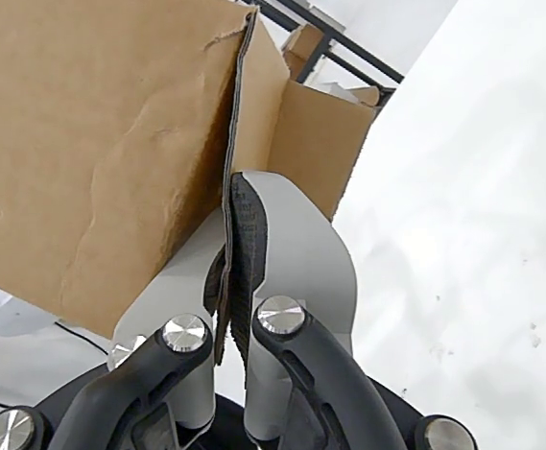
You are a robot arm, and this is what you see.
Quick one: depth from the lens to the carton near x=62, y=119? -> ~4.4in
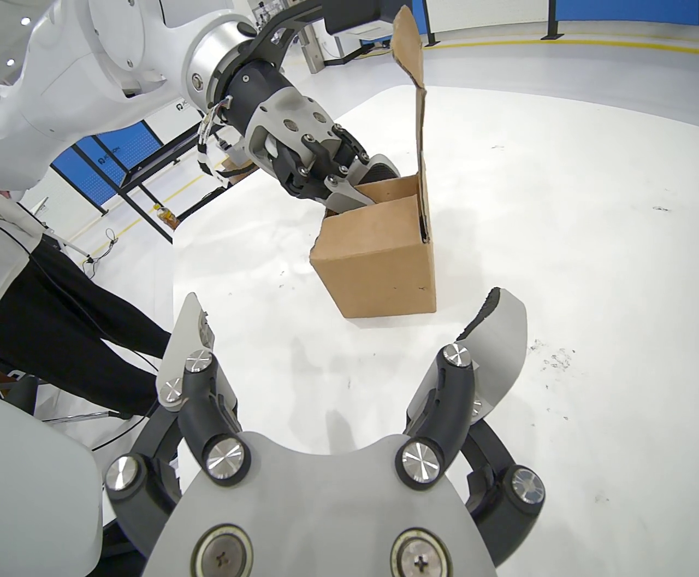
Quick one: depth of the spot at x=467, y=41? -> ~97.9in
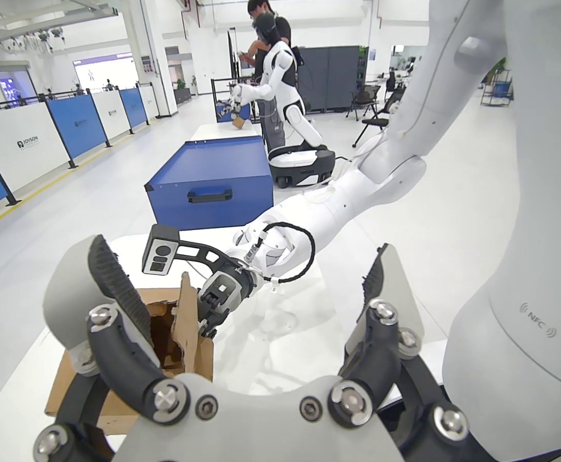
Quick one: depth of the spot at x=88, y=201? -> ~100.2in
